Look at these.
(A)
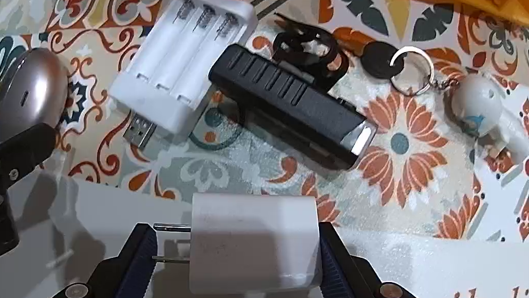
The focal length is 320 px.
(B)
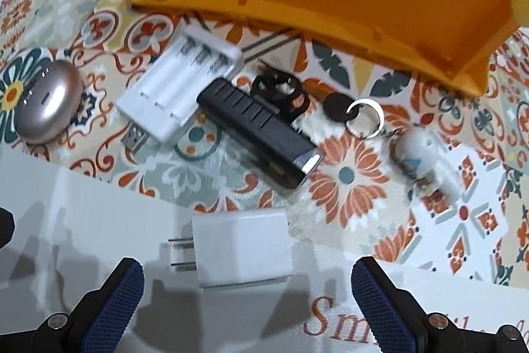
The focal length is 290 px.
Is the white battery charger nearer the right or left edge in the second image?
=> Left.
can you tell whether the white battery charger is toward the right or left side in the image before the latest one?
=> Left.
